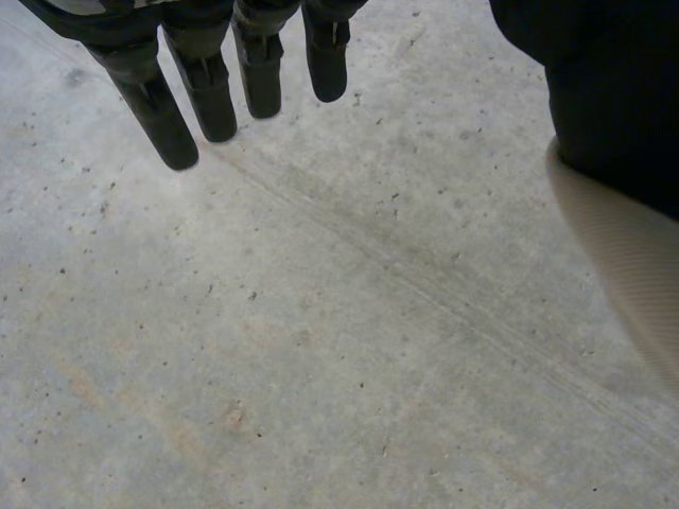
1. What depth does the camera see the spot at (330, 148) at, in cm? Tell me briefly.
The spot at (330, 148) sits 58.4 cm from the camera.
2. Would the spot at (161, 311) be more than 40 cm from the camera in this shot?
Yes.
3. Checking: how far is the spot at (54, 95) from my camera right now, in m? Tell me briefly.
From the viewpoint of this photo, the spot at (54, 95) is 0.727 m away.
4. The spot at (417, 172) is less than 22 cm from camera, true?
No.
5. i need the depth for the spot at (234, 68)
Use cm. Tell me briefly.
From the lens, the spot at (234, 68) is about 67.5 cm away.
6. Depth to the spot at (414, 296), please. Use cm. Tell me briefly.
From the viewpoint of this photo, the spot at (414, 296) is 48.1 cm away.
